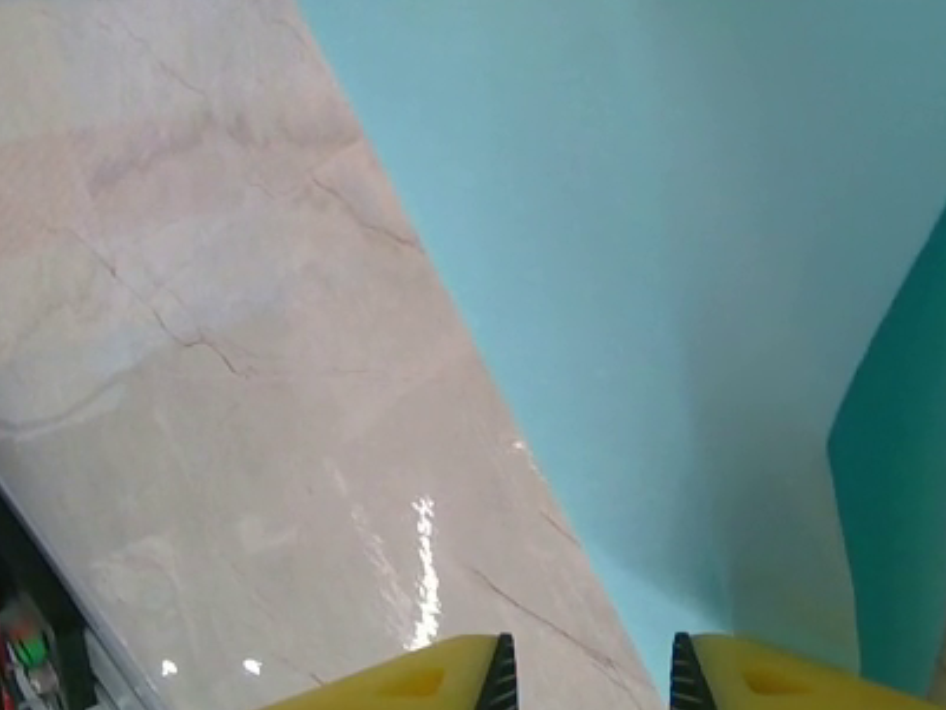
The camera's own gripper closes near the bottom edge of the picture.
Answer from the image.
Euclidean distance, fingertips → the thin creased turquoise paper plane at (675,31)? Around 6.3 cm.
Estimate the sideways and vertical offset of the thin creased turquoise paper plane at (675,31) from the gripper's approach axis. Right by 0.7 cm, up by 6.0 cm.
